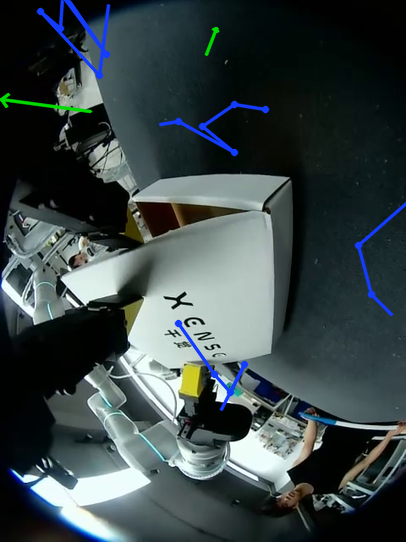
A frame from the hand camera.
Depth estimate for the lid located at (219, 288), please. 113 mm.
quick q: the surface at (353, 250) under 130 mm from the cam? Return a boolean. True
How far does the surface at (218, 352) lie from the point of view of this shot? 193 mm.
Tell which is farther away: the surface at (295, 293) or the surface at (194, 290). The surface at (295, 293).
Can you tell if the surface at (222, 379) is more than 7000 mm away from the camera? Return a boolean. False
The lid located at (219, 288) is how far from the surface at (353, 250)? 94 mm.
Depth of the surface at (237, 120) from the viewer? 80 mm.
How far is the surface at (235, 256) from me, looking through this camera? 95 mm.
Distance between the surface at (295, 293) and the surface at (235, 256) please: 98 mm.
